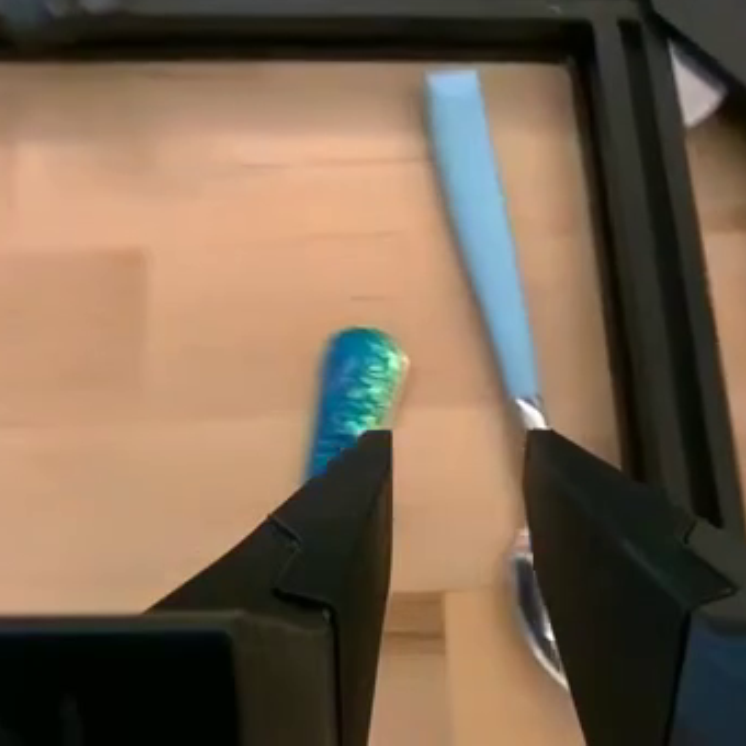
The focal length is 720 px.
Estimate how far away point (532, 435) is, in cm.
10.5
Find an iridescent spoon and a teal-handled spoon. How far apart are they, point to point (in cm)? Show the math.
Iridescent spoon: at (356, 396), depth ~ 17.9 cm
Teal-handled spoon: at (481, 242), depth ~ 19.0 cm
Offset across the image ~ 5.1 cm
Depth offset = 19.0 - 17.9 = 1.1 cm
Distance = sqrt(offset across the image**2 + depth offset**2) = sqrt(5.1**2 + 1.1**2) = 5.2 cm
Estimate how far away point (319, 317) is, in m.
0.186
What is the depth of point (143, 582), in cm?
16.8
